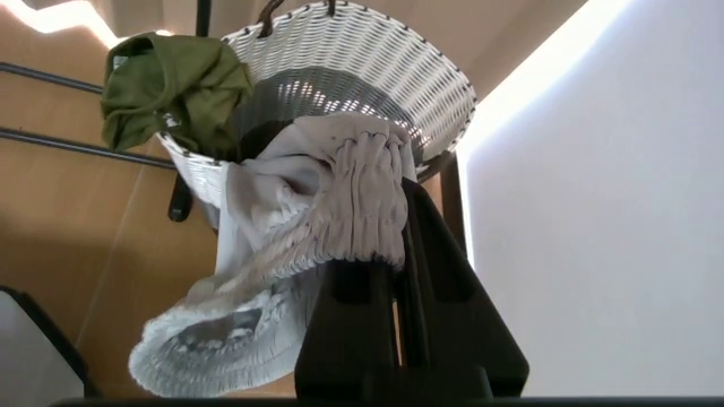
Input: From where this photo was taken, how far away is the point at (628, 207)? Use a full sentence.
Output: By my estimate, the point at (628, 207) is 65.3 centimetres from the camera.
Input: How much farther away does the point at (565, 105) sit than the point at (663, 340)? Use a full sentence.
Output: From the camera, the point at (565, 105) is more distant than the point at (663, 340) by 21.2 centimetres.
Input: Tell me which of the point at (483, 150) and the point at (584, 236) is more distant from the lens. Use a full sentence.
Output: Comparing the point at (584, 236) and the point at (483, 150), the more distant object is the point at (483, 150).
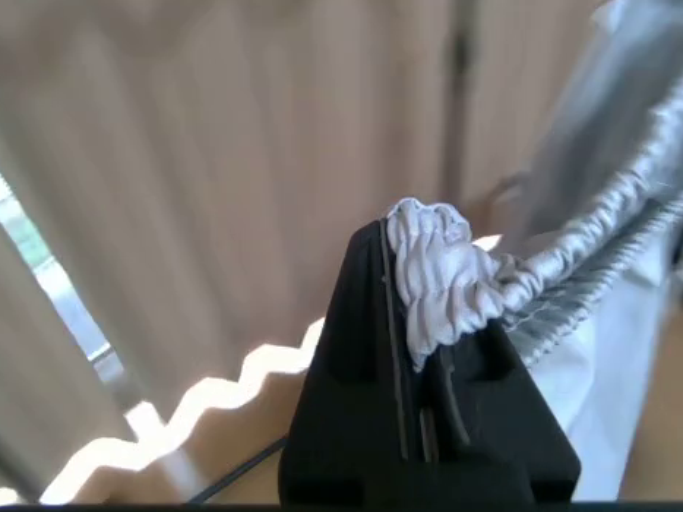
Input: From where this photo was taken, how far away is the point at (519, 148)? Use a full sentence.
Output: By my estimate, the point at (519, 148) is 128.6 centimetres from the camera.
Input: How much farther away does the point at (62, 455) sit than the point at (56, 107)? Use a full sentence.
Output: From the camera, the point at (62, 455) is more distant than the point at (56, 107) by 32.4 centimetres.
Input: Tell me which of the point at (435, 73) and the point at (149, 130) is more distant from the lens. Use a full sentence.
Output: Comparing the point at (149, 130) and the point at (435, 73), the more distant object is the point at (435, 73).
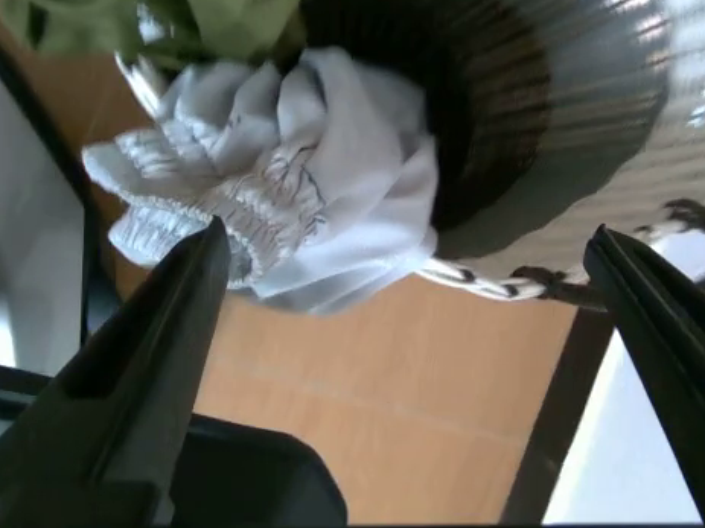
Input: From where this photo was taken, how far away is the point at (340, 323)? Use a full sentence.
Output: By my estimate, the point at (340, 323) is 75.4 centimetres from the camera.
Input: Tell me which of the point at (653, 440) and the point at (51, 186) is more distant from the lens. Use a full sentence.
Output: Comparing the point at (51, 186) and the point at (653, 440), the more distant object is the point at (653, 440).
